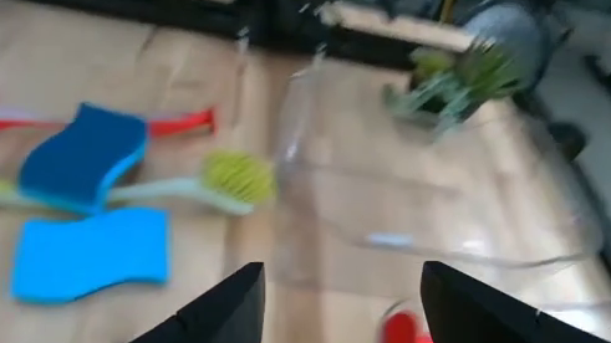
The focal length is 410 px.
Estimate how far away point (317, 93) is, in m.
0.524
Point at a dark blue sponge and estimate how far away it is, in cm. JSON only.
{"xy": [75, 165], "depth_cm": 32.8}
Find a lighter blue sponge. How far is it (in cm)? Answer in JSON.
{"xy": [100, 251], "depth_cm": 30.6}
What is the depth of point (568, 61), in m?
2.880
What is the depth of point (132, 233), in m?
0.321
